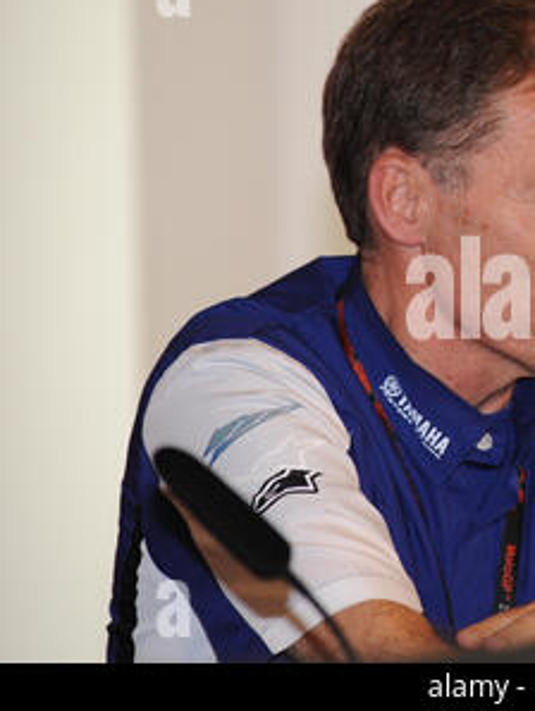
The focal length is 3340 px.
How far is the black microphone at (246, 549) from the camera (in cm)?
146.7
